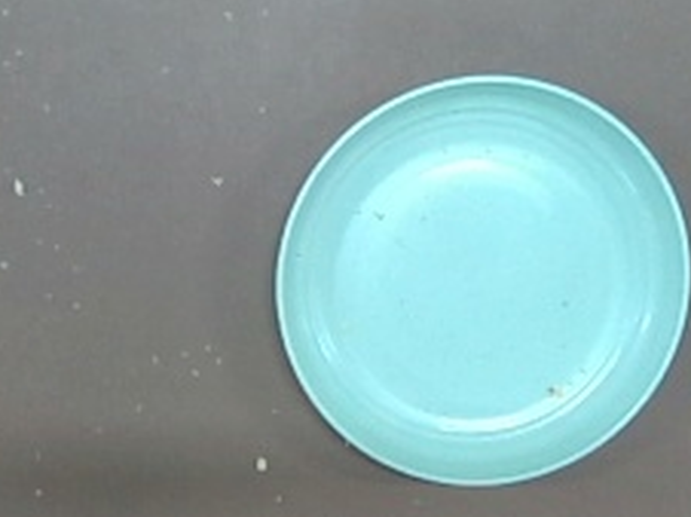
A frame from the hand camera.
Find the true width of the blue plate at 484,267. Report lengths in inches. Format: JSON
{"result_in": 7.7}
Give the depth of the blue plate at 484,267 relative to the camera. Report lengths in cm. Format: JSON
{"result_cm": 58.5}
